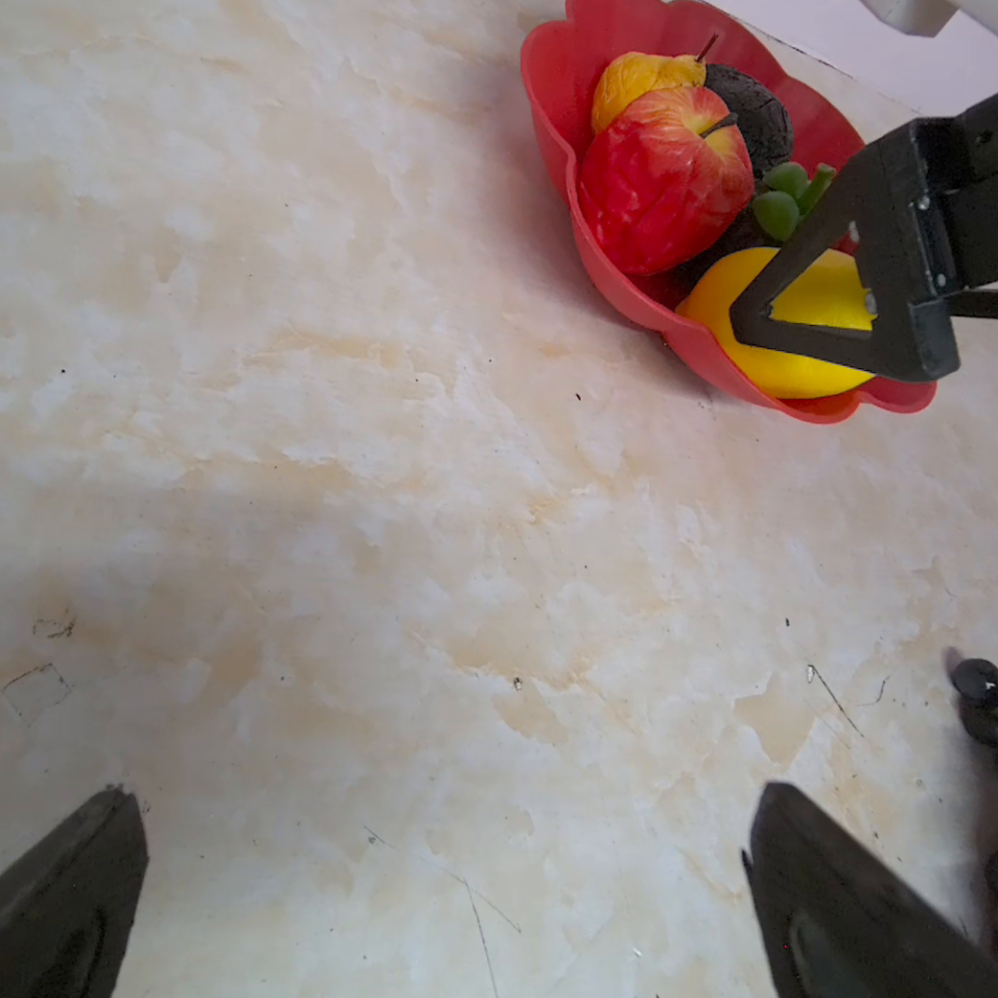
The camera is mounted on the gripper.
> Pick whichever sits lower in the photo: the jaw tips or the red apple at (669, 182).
the jaw tips
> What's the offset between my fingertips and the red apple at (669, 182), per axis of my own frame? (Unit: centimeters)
right 9.8cm, then up 6.5cm, then forward 23.0cm
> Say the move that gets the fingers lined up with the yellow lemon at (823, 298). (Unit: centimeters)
right 14.7cm, then up 3.0cm
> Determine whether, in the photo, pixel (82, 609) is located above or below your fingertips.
above
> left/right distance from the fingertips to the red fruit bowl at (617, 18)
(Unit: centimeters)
right 9.4cm
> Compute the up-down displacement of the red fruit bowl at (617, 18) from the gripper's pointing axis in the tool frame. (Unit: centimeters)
up 13.1cm
